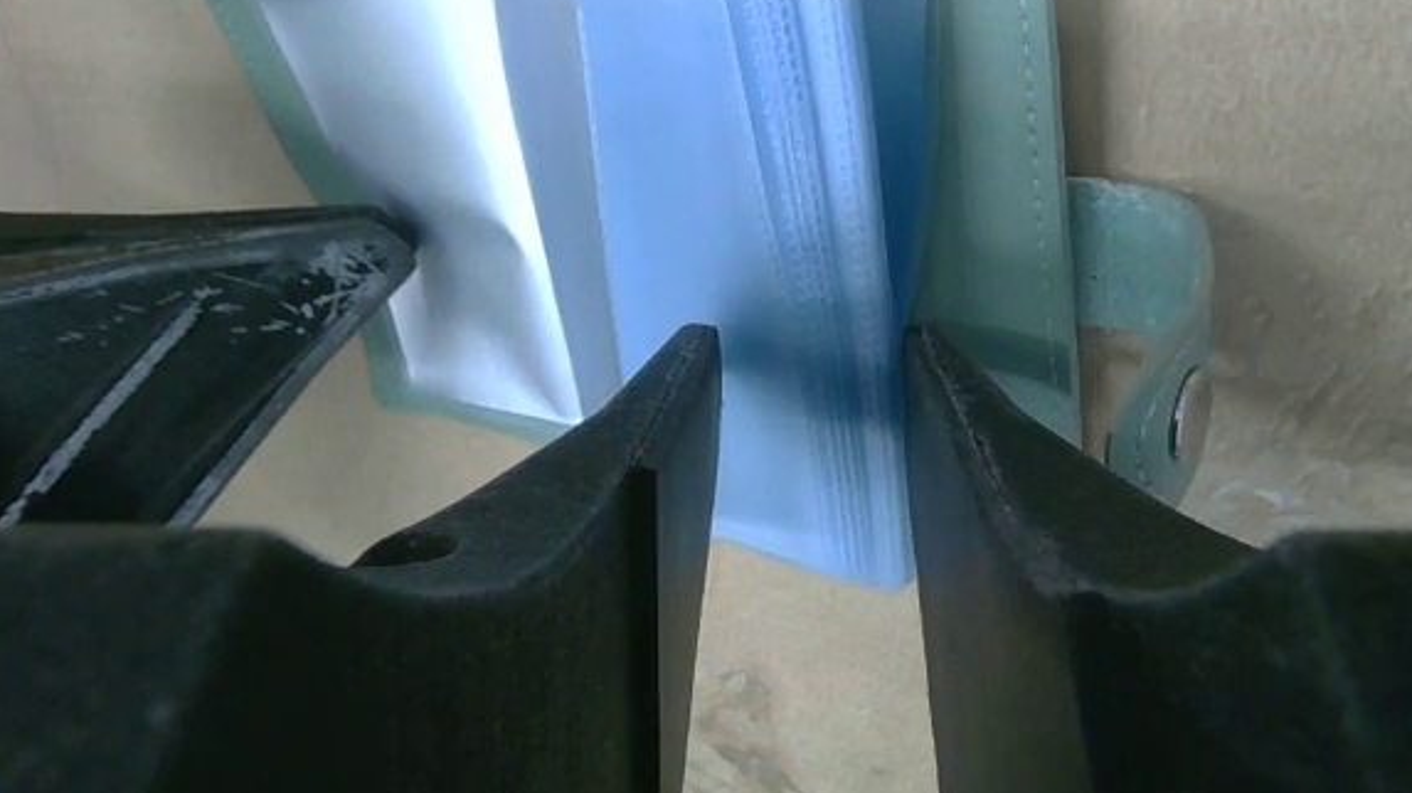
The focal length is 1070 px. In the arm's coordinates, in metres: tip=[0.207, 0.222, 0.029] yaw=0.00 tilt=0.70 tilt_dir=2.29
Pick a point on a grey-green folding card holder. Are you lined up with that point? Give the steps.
Grey-green folding card holder: pixel (1058, 254)
Going straight down, the gripper lands at: (819, 337)
Offset right in the picture: about 0.029 m
Offset up in the picture: about 0.013 m
Picture right, in the arm's axes = (cos(yaw), sin(yaw)) = (cos(0.00), sin(0.00)) = (1.000, 0.000)
Picture up, in the arm's axes = (-sin(yaw), cos(yaw)) = (0.000, 1.000)
Move = offset right * picture right + offset up * picture up = 0.029 * (1.000, 0.000) + 0.013 * (0.000, 1.000) = (0.029, 0.013) m
New position = tip + move = (0.207, 0.222) + (0.029, 0.013) = (0.236, 0.235) m
Length of the move = sqrt(0.029^2 + 0.013^2) = 0.032 m
Lined up (within 0.02 m)? 0.032 >= 0.02, so no
